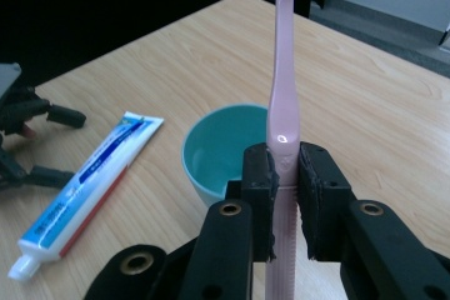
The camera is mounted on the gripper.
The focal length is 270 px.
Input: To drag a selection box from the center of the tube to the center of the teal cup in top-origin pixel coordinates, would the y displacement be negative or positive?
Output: negative
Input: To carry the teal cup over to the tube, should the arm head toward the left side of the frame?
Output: yes
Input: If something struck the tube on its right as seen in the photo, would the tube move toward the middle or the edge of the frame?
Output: the edge
